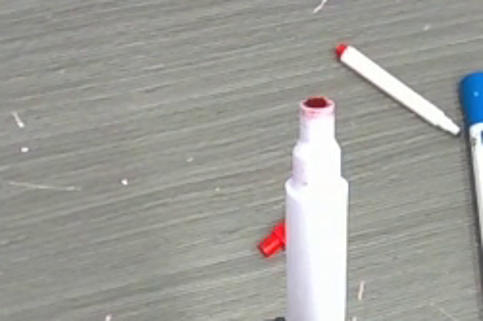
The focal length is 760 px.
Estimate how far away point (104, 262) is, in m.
0.390
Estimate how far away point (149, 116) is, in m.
0.411
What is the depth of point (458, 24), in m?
0.446
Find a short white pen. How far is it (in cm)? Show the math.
Pixel: (397, 89)
Endpoints: (335, 47), (458, 133)
Span in pixels = sqrt((458 - 335)**2 + (133 - 47)**2) = 150 px
True span ~ 8.5 cm
Distance from the camera = focal length * true span / span in pixels = 760 * 8.5 / 150 = 43.1 cm
